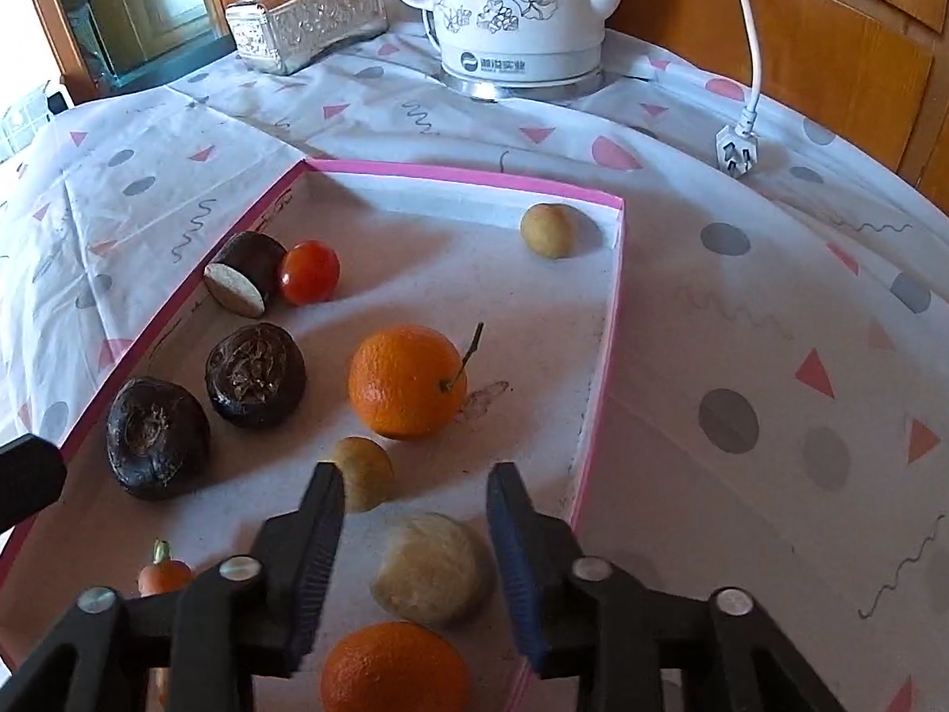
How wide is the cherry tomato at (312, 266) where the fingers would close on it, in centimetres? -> Maybe 2.7 centimetres.
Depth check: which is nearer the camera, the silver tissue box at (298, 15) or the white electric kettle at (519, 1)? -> The white electric kettle is closest.
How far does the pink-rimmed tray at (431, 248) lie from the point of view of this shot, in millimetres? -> 242 millimetres, roughly.
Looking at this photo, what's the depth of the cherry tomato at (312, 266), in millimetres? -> Around 213 millimetres.
